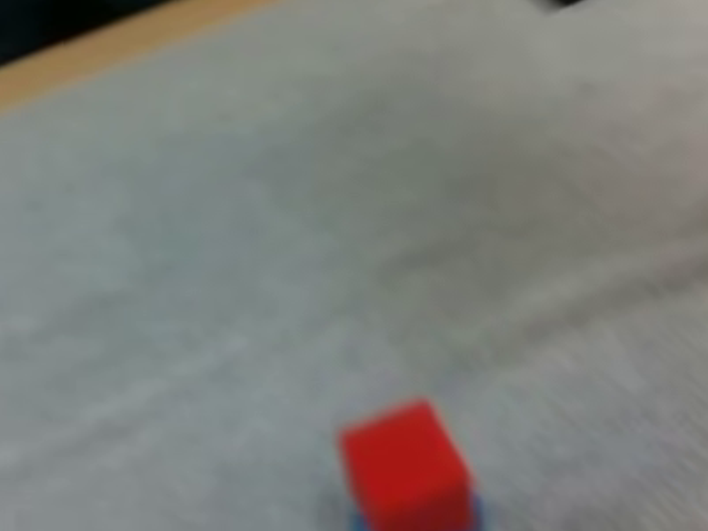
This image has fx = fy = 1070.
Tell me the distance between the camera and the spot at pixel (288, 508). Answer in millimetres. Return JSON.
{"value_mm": 448}

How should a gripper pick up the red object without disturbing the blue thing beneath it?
Grip it gently by two opposite sides and lift it straight up.

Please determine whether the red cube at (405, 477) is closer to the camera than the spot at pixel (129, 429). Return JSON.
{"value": true}

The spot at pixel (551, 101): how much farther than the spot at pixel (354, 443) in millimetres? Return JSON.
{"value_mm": 204}

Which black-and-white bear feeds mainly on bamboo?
The giant panda feeds mainly on bamboo.

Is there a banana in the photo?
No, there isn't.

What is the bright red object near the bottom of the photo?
A cube-shaped block

